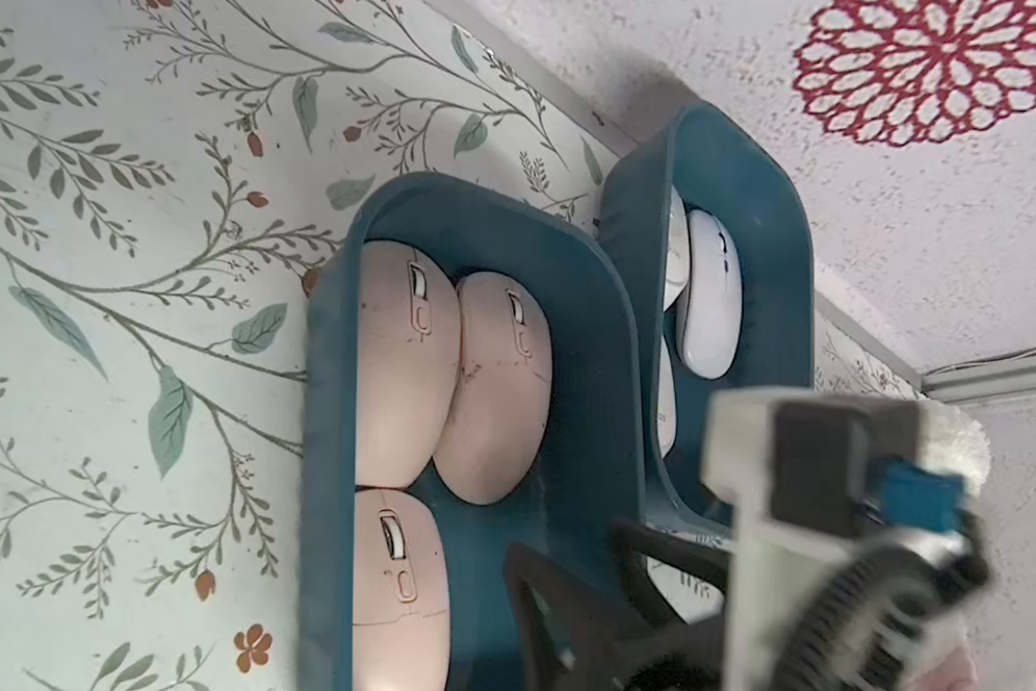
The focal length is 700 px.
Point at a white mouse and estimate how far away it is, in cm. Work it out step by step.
Position in the image: (709, 313)
Endpoints: (702, 376), (719, 223)
Size in pixels = sqrt((719 - 702)^2 + (376 - 223)^2) = 154 px
Physical size: about 10.7 cm
Depth = focal length * physical size / size in pixels = 700 * 10.7 / 154 = 48.6 cm
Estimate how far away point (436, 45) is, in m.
0.382
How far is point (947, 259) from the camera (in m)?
0.608
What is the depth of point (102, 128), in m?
0.272
